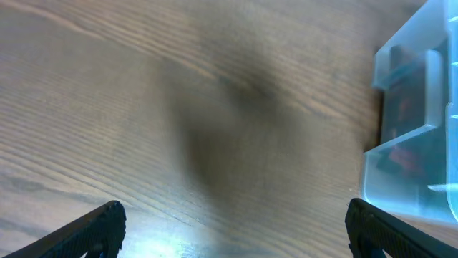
Prompt: How far must the arm move sideways so the gripper is aligned with the container at (409, 180)?
(A) left: 7.4 inches
(B) right: 7.4 inches
Response: B

Prompt: how far ahead of the gripper tips is the container at (409, 180) along its axis
(A) 4.8 inches
(B) 19.6 inches
(C) 9.7 inches
(D) 2.4 inches
Response: A

